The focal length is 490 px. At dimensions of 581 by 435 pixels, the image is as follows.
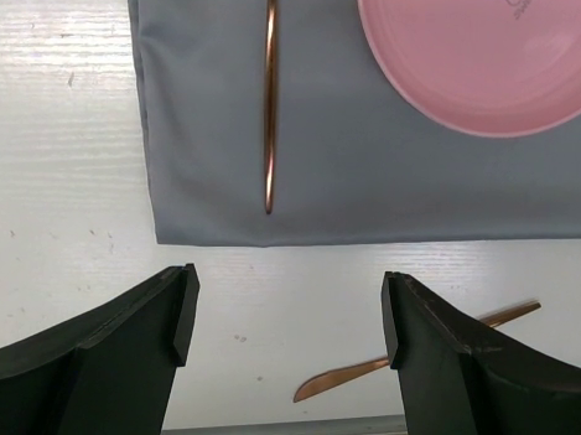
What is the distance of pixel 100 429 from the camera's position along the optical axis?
0.09 m

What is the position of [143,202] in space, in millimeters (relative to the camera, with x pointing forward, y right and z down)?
(329, -99, -10)

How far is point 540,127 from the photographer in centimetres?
31.0

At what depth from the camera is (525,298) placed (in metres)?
0.38

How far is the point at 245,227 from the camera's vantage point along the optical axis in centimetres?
33.5

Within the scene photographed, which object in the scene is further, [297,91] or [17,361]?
[297,91]

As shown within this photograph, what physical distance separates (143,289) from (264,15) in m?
0.22

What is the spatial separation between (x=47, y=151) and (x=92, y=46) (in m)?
0.07

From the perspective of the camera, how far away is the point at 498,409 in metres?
0.07

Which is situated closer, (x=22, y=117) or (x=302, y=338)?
(x=22, y=117)

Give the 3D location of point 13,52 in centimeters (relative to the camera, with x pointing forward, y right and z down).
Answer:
(29.3, -16.4, -9.8)

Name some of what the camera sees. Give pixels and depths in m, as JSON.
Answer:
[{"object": "bear-printed pink plate", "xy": [529, 61], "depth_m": 0.315}]

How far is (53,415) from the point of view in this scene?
7.4 centimetres

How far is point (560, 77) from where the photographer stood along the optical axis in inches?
12.48

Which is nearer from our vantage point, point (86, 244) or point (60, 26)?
point (60, 26)

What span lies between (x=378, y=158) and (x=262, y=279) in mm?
120

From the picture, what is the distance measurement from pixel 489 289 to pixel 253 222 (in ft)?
0.64

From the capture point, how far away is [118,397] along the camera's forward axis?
9.8 centimetres
